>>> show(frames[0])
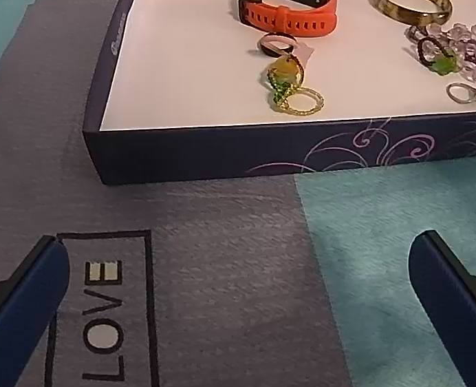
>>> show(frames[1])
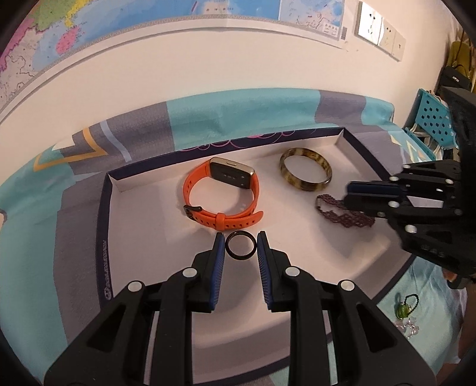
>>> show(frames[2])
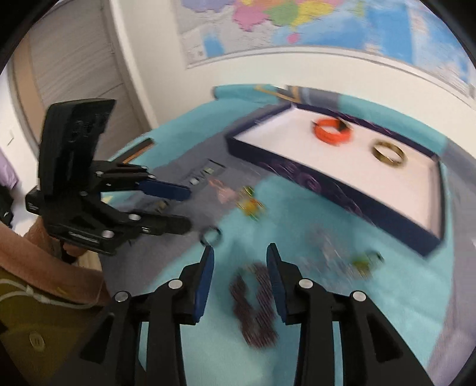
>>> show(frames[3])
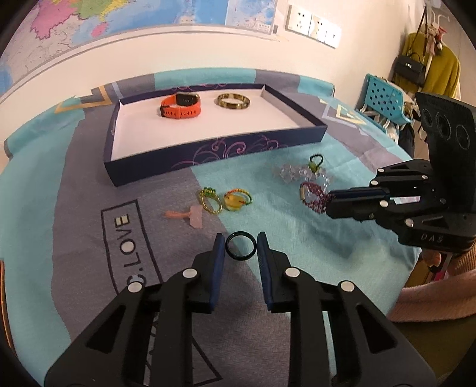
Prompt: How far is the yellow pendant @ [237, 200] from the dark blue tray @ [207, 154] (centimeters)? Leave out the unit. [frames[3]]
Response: 6.2

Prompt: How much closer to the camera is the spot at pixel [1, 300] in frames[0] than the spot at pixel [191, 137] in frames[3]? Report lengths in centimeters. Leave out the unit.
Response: 14.6

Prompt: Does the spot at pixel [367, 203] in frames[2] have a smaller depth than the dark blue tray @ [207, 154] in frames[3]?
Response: yes

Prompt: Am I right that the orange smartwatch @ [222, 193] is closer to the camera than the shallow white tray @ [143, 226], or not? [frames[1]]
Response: no

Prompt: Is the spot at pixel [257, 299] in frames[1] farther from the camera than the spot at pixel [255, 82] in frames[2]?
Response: no

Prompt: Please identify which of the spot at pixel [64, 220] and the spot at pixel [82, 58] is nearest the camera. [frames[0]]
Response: spot at pixel [64, 220]

